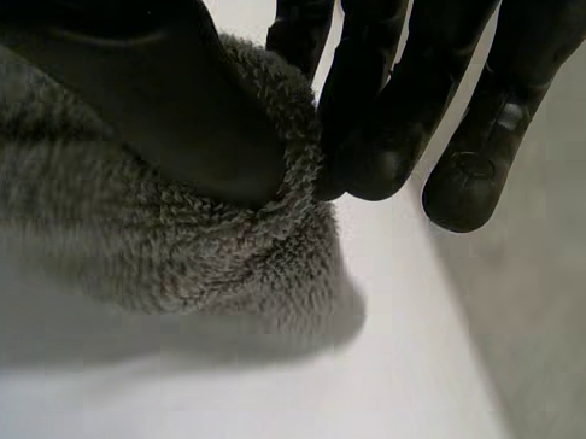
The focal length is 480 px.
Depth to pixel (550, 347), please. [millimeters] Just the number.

588

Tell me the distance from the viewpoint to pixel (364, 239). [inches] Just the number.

17.6

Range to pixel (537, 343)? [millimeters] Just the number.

596

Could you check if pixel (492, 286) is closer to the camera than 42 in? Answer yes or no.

Yes

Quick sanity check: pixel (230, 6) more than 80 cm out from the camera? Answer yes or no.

No

